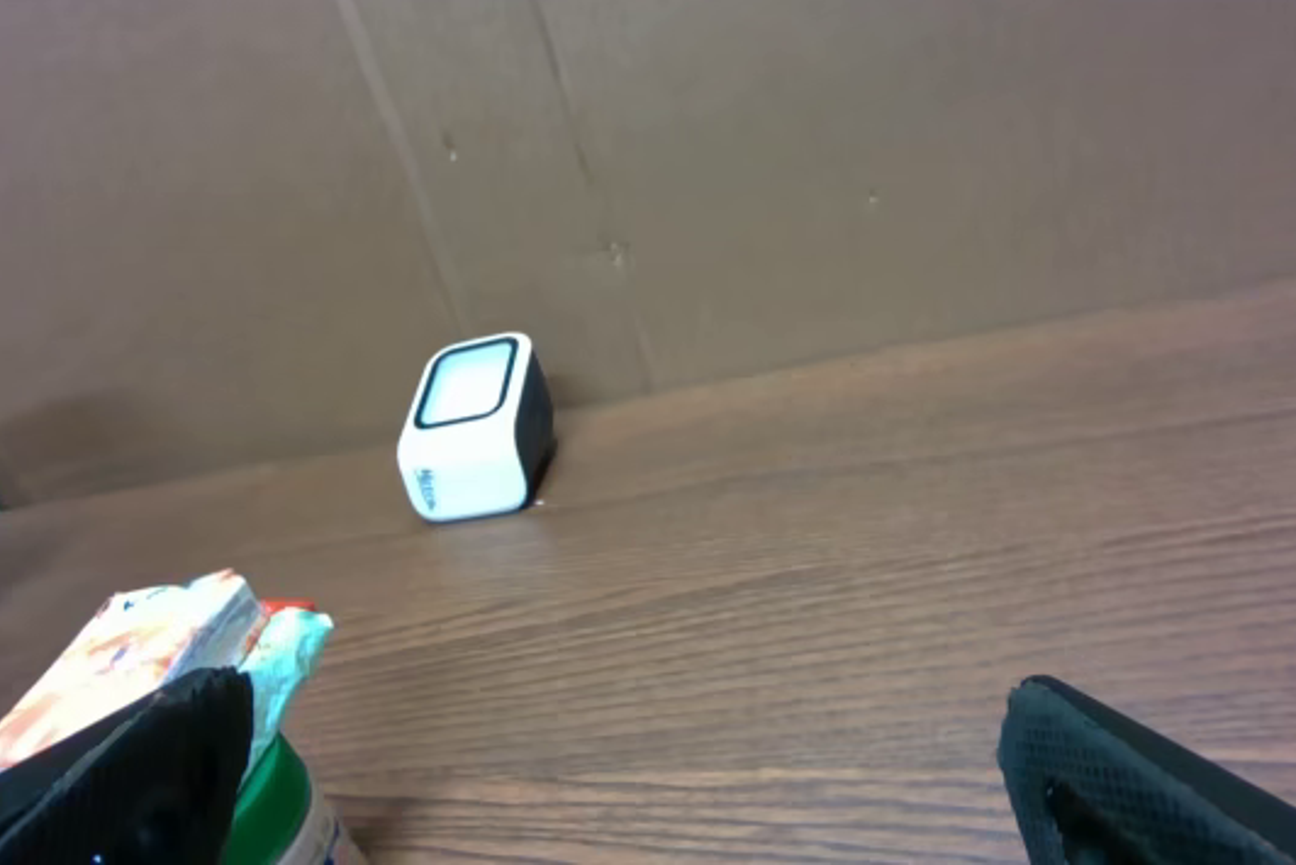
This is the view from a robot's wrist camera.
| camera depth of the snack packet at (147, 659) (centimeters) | 24 |
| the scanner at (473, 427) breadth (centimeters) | 12 |
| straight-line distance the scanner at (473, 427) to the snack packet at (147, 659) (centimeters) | 30 |
